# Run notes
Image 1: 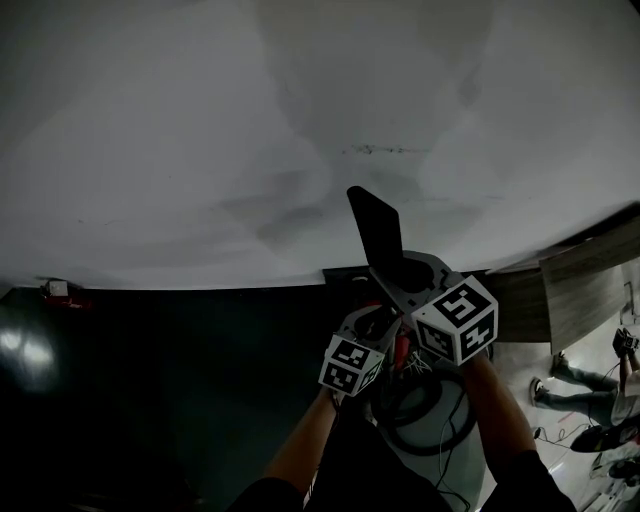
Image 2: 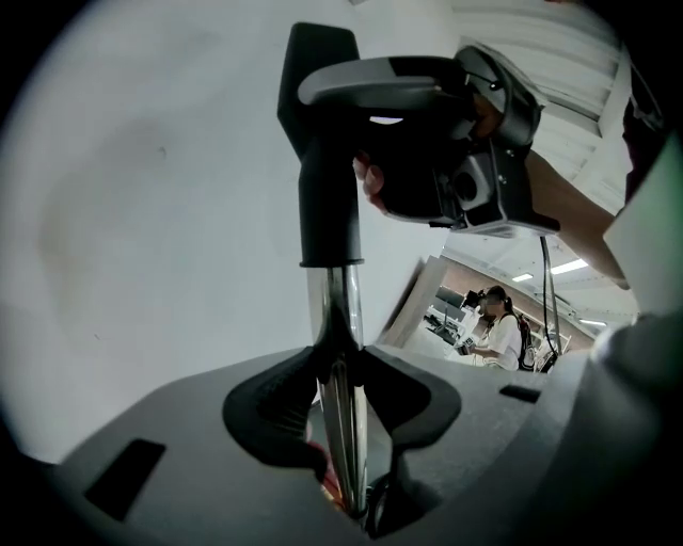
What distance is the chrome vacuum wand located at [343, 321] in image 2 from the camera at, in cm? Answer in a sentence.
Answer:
The distance from the camera to the chrome vacuum wand located at [343, 321] in image 2 is 10.1 centimetres.
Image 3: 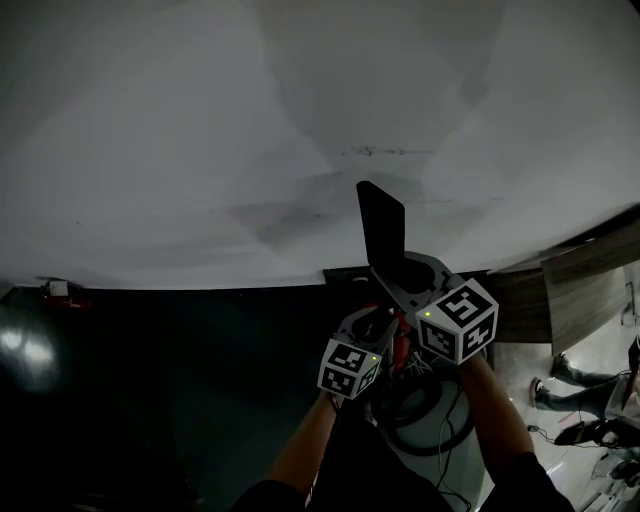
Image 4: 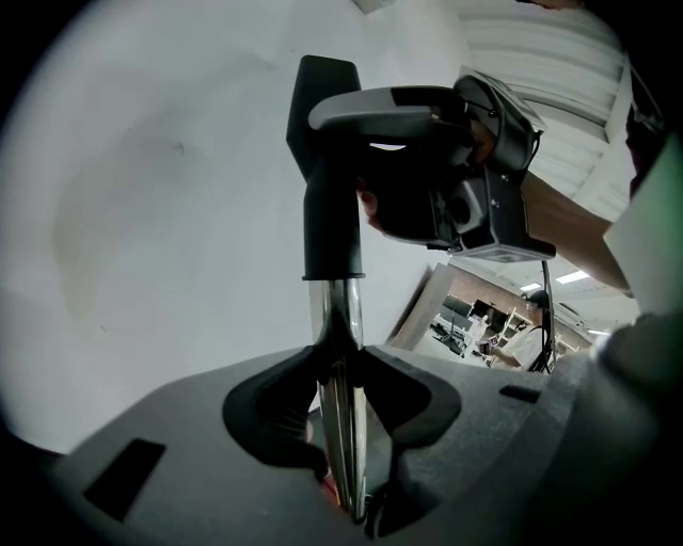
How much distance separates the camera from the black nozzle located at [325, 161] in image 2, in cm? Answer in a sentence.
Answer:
The distance between the lens and the black nozzle located at [325, 161] in image 2 is 9.8 centimetres.
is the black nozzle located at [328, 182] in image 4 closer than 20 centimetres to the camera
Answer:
Yes
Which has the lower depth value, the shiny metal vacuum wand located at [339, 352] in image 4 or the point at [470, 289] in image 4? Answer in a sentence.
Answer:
Between the shiny metal vacuum wand located at [339, 352] in image 4 and the point at [470, 289] in image 4, the lens is nearest to the shiny metal vacuum wand located at [339, 352] in image 4.
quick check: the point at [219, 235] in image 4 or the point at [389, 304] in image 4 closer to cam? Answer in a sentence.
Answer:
From the camera's viewpoint, the closer of the point at [219, 235] in image 4 and the point at [389, 304] in image 4 is the point at [219, 235] in image 4.
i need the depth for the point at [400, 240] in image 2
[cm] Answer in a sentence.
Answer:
The camera sees the point at [400, 240] in image 2 at a depth of 59.6 centimetres.
